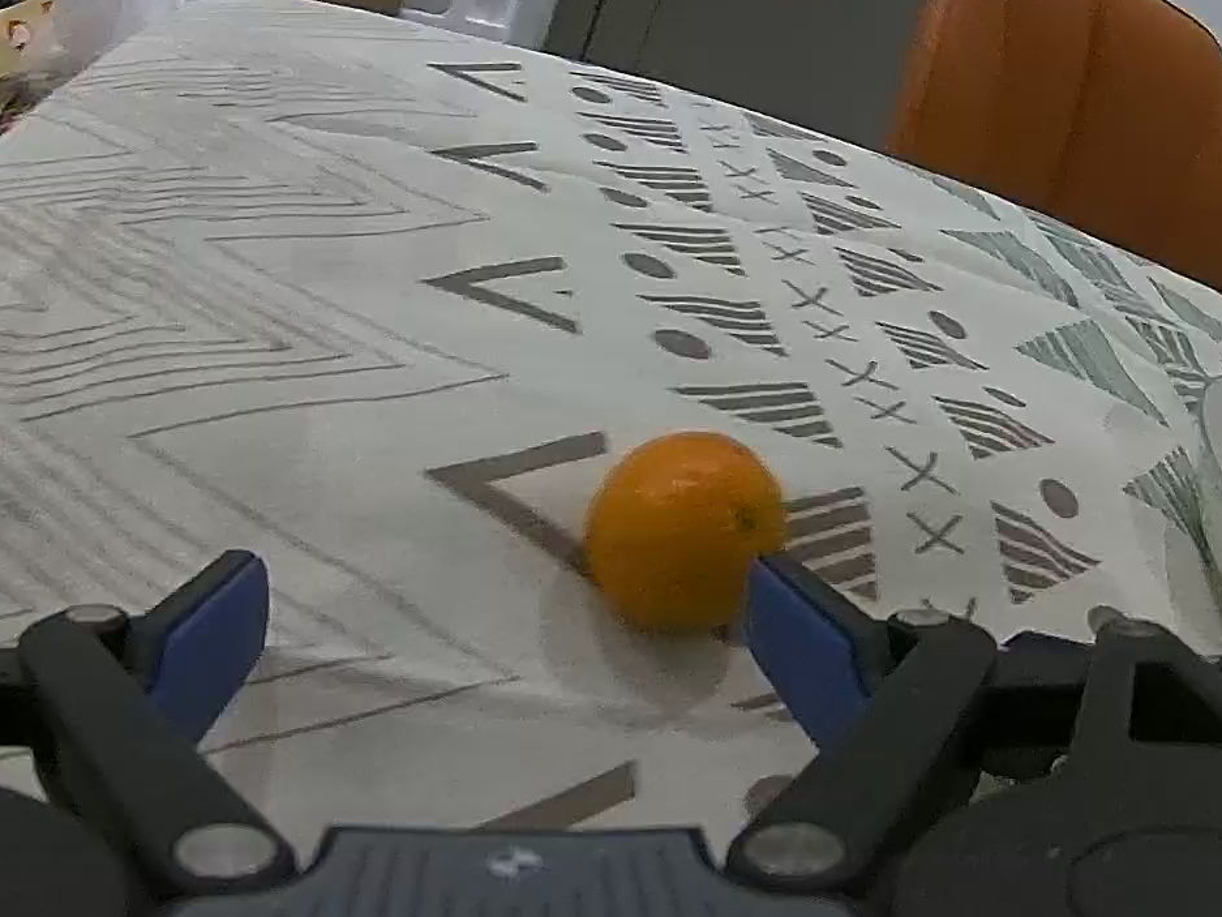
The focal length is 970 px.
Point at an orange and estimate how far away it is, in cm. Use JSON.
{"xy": [684, 515], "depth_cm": 18.6}
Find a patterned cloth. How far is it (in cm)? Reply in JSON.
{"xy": [335, 292], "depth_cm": 26.4}
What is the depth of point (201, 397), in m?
0.214
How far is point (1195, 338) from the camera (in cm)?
43.1
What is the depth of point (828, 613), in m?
0.120
